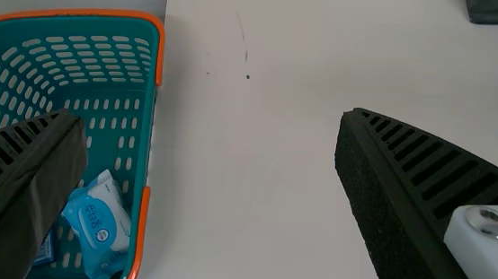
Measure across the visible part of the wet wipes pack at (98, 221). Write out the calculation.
Real size ≈ 12.9 cm
Opposite edges: (85, 188), (118, 271)
Apparent size = √((118 - 85)² + (271 - 188)²) = 89 px
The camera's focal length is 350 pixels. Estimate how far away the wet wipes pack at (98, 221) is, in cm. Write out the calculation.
Distance from the camera = focal length · real size / apparent size = 350 · 12.9 / 89 = 50.7 cm
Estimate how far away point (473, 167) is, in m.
0.08
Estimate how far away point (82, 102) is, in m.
0.64
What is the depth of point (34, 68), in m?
0.56
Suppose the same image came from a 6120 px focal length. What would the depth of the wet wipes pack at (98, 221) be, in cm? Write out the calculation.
Distance from the camera = focal length · real size / apparent size = 6120 · 12.9 / 89 = 887.1 cm
